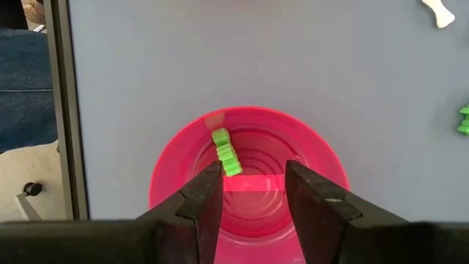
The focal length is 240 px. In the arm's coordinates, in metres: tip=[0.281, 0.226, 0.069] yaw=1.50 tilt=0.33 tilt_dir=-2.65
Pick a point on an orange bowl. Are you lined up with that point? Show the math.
Orange bowl: at (248, 176)
Spot straight below the gripper: (264, 148)
Offset right in the image ≈ -0.012 m
Offset up in the image ≈ -0.021 m
Image right, in the arm's axes = (cos(yaw), sin(yaw)) = (cos(1.50), sin(1.50)) = (0.071, 0.997)
Image up, in the arm's axes = (-sin(yaw), cos(yaw)) = (-0.997, 0.071)
Move = offset right × image right + offset up × image up = -0.012 × (0.071, 0.997) + (-0.021) × (-0.997, 0.071) = (0.020, -0.013) m
Target = tip + move = (0.281, 0.226) + (0.020, -0.013) = (0.301, 0.213) m
Distance to move = √(0.020² + (-0.013)²) = 0.024 m
Lined up (within 0.02 m)? 0.024 ≥ 0.02, so no
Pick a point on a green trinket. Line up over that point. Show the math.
Green trinket: at (226, 152)
Spot straight below the gripper: (264, 148)
Offset right in the image ≈ -0.024 m
Offset up in the image ≈ -0.001 m
Image right, in the arm's axes = (cos(yaw), sin(yaw)) = (cos(1.50), sin(1.50)) = (0.071, 0.997)
Image up, in the arm's axes = (-sin(yaw), cos(yaw)) = (-0.997, 0.071)
Move = offset right × image right + offset up × image up = -0.024 × (0.071, 0.997) + (-0.001) × (-0.997, 0.071) = (-0.001, -0.024) m
Target = tip + move = (0.281, 0.226) + (-0.001, -0.024) = (0.280, 0.202) m
Distance to move = √((-0.001)² + (-0.024)²) = 0.024 m
Already lined up (within 0.02 m)? 0.024 ≥ 0.02, so no
